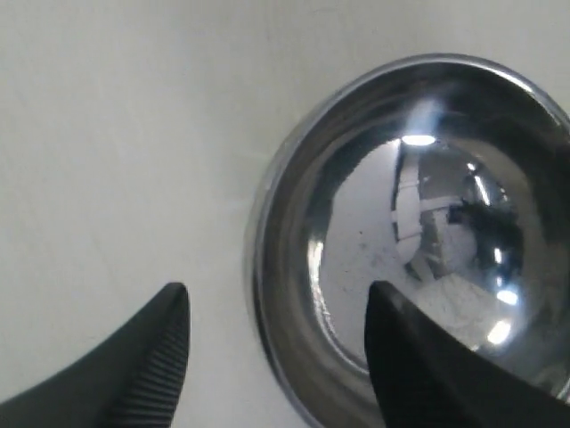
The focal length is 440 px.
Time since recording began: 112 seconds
How distant is point <326, 98> from the table near <108, 135> (inches)? Answer in a sentence. It's about 3.8 inches.
Compute the depth of point <326, 98> in camera coordinates. Answer in inches. Answer in a sentence. Its depth is about 8.0 inches.
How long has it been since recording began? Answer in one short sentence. It has been 112 seconds since recording began.
i need the depth for point <172, 54>
Answer in inches. Answer in a sentence. That's 7.1 inches.
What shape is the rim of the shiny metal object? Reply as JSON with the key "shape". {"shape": "round"}
Would the table near <108, 135> be more than 4 inches from the camera in this shot? Yes or no? yes
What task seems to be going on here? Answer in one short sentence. The gripper seems to be reaching toward a shiny metal bowl, perhaps to pick it up or put something in it.
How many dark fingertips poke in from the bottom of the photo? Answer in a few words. Two fingertips
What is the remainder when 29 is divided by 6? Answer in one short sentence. The remainder is 5.
